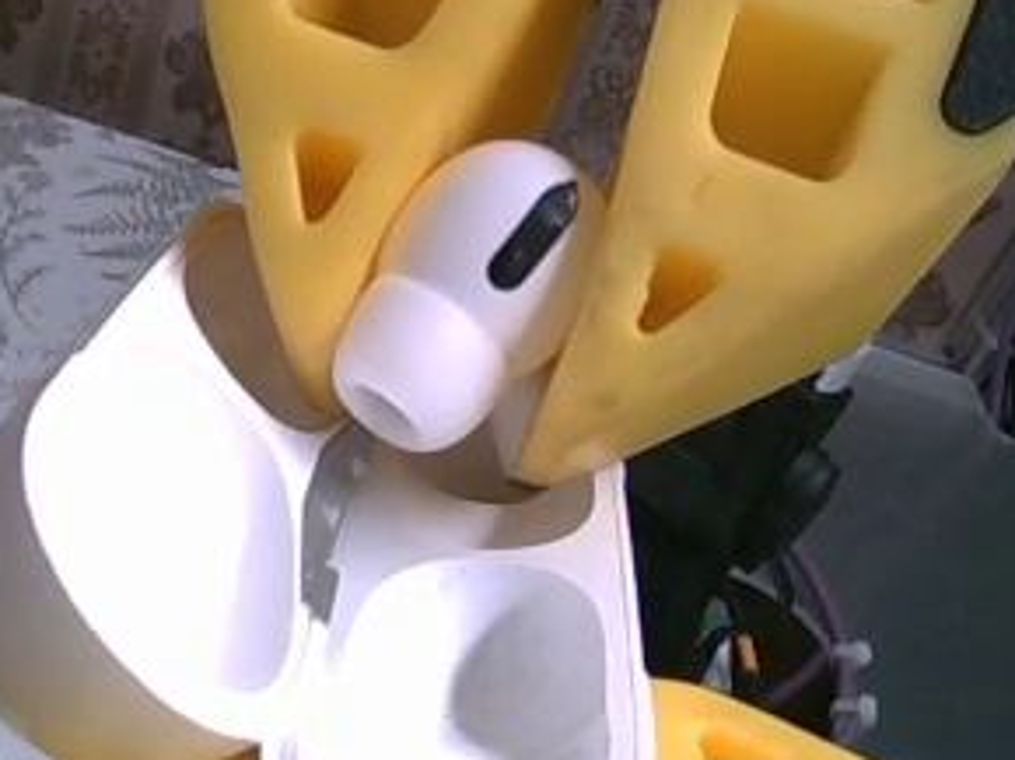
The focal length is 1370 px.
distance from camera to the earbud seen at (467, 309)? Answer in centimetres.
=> I'd say 9.1 centimetres.
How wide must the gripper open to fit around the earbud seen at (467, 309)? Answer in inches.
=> Close to 0.5 inches.
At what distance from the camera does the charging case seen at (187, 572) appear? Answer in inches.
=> Maybe 2.8 inches.
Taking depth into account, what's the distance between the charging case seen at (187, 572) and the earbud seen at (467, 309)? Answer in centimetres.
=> Estimated: 2.7 centimetres.
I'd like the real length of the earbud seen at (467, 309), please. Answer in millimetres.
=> Looks like 22 millimetres.
